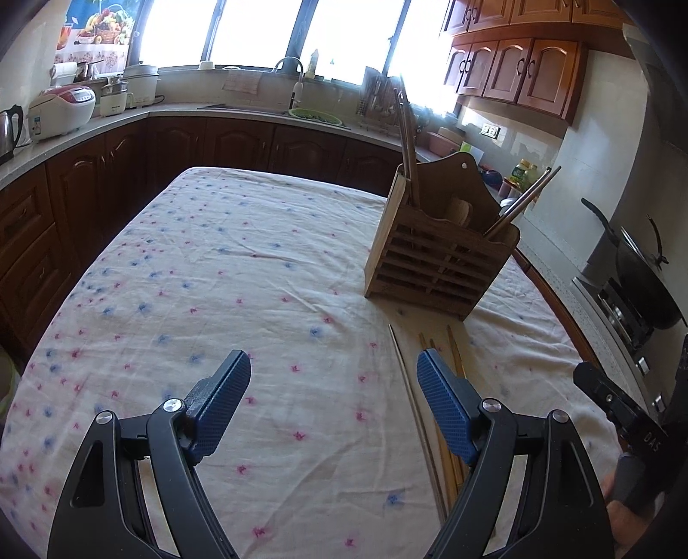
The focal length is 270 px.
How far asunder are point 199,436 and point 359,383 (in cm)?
16.5

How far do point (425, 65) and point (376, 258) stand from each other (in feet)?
6.705

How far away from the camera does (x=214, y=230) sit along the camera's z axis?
1.072 ft

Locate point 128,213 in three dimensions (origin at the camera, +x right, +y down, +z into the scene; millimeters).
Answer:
(-1045, -354, 1046)

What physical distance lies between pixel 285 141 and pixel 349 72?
91.2 cm

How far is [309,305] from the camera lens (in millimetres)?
267

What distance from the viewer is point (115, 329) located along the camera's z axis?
176mm

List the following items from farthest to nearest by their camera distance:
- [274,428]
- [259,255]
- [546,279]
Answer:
[546,279], [259,255], [274,428]

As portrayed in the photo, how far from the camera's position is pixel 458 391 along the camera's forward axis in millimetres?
83

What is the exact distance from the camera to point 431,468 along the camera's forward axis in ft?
0.524

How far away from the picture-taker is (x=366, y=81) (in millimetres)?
1260

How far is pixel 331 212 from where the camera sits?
1.468ft

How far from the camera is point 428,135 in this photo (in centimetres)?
148.1

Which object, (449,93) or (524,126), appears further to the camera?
(449,93)

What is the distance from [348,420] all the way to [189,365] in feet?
0.428

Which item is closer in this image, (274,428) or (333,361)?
(274,428)

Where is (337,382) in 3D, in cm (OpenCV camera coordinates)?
(0.5, 8.1, 20.7)

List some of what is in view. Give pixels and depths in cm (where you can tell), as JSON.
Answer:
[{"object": "wooden slatted utensil holder", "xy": [434, 254], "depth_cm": 26.0}, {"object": "rice cooker", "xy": [62, 110]}, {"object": "stove", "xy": [621, 315]}, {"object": "white floral cloth", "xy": [215, 267], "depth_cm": 27.3}]
